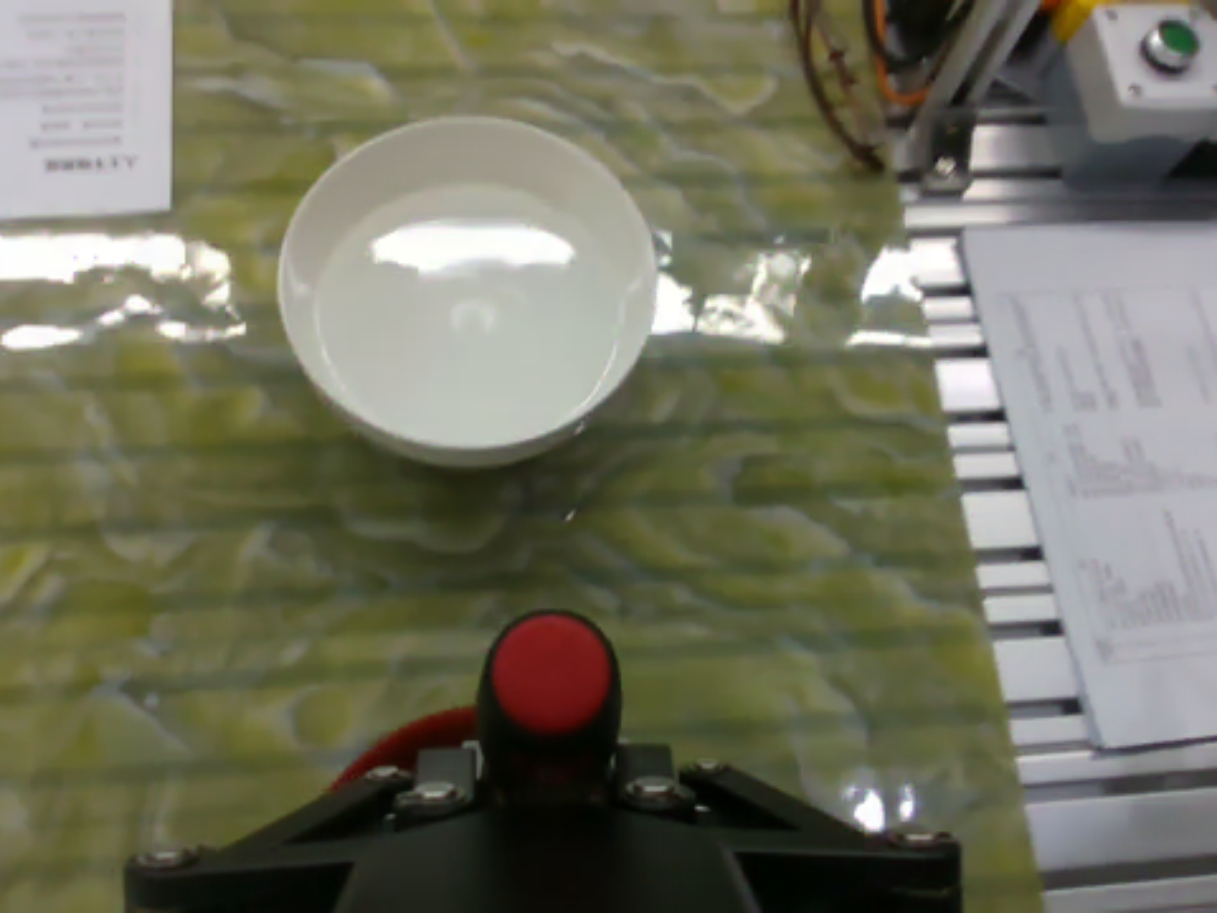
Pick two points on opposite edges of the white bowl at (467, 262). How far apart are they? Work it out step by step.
True size ≈ 17.6 cm
Edges: (342, 160), (591, 410)
Apparent size = sqrt((591 - 342)^2 + (410 - 160)^2) = 353 px
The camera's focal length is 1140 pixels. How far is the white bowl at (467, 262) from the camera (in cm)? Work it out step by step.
Distance from the camera = focal length * true size / apparent size = 1140 * 17.6 / 353 = 56.8 cm
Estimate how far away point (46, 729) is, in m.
0.54
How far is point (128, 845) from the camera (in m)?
0.52
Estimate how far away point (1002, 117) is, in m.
0.72
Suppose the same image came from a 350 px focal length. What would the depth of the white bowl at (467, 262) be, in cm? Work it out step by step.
Distance from the camera = focal length * true size / apparent size = 350 * 17.6 / 353 = 17.5 cm
